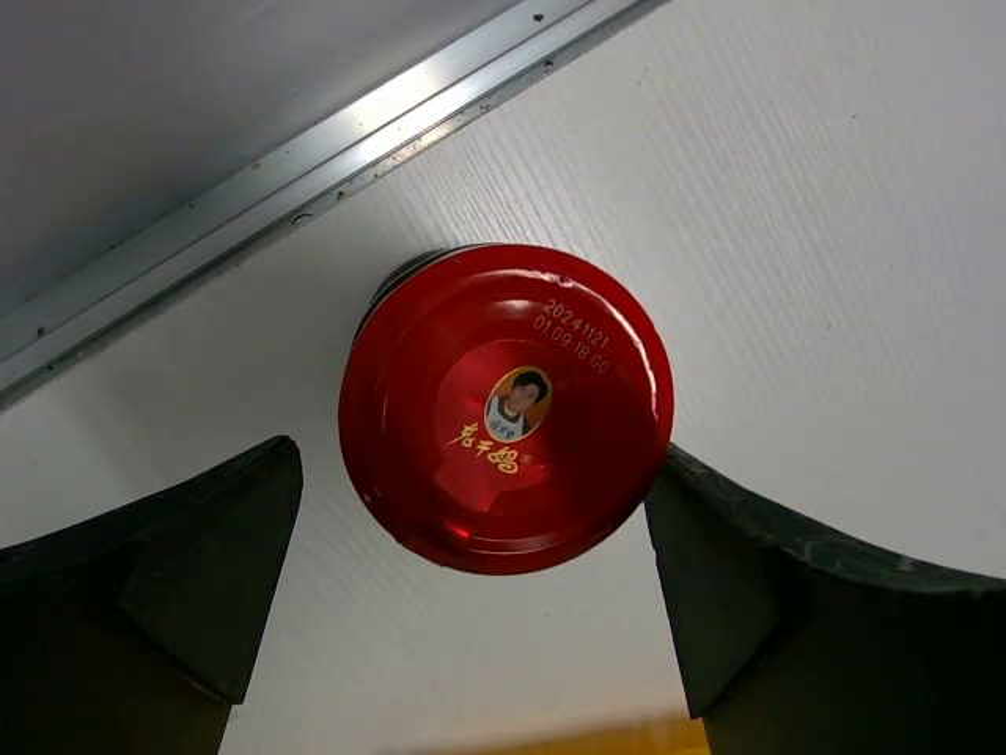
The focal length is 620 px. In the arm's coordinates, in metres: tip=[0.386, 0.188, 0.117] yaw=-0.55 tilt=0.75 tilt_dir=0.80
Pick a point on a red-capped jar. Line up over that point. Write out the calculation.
Red-capped jar: pixel (508, 394)
Going straight down, the gripper lands at: (468, 452)
Offset right in the picture ~ 0.004 m
Offset up in the picture ~ 0.019 m
Picture right, in the arm's axes = (cos(yaw), sin(yaw)) = (cos(-0.55), sin(-0.55)) = (0.853, -0.523)
Picture up, in the arm's axes = (-sin(yaw), cos(yaw)) = (0.523, 0.853)
Move = offset right * picture right + offset up * picture up = 0.004 * (0.853, -0.523) + 0.019 * (0.523, 0.853) = (0.013, 0.014) m
Target = tip + move = (0.386, 0.188) + (0.013, 0.014) = (0.399, 0.202) m
Length of the move = sqrt(0.013**2 + 0.014**2) = 0.019 m
Lined up before the move (within 0.02 m)? 0.019 < 0.02, so yes
